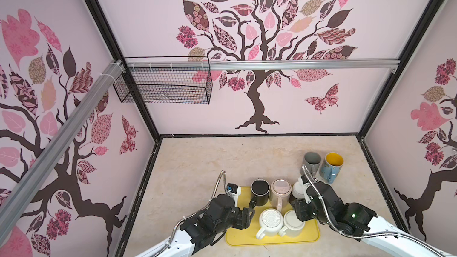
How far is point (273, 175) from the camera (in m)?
1.071
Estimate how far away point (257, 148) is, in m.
1.179
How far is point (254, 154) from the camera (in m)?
1.151
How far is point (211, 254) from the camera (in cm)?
83.6
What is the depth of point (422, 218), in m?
0.863
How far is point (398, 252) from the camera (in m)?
0.476
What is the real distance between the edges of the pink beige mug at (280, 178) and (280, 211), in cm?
13.2
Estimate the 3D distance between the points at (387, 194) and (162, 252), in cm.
103.2
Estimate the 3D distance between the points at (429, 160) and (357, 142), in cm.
40.5
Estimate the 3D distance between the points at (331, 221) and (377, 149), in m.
0.851
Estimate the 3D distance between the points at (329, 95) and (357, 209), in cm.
72.8
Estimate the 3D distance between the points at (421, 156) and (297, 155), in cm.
51.9
